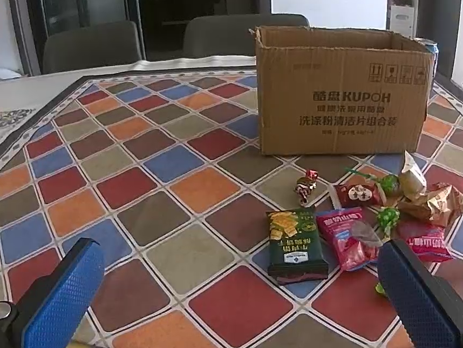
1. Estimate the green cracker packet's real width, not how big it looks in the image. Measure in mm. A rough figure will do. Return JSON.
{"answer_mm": 48}
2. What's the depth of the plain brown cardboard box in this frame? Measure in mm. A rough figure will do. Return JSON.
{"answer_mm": 387}
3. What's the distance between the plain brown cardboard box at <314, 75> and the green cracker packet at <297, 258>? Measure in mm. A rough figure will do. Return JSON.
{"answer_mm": 218}
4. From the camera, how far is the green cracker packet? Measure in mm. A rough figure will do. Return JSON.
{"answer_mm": 274}
